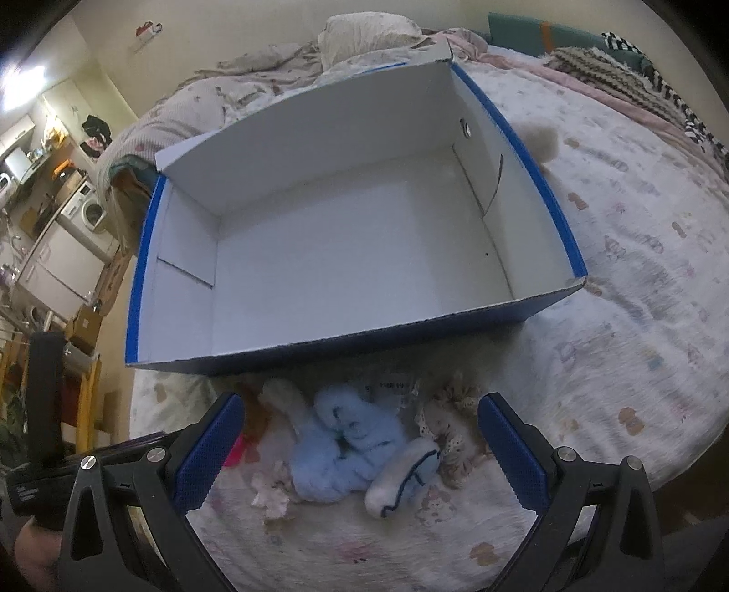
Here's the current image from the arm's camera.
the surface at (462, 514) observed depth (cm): 15.6
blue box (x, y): (318, 237)
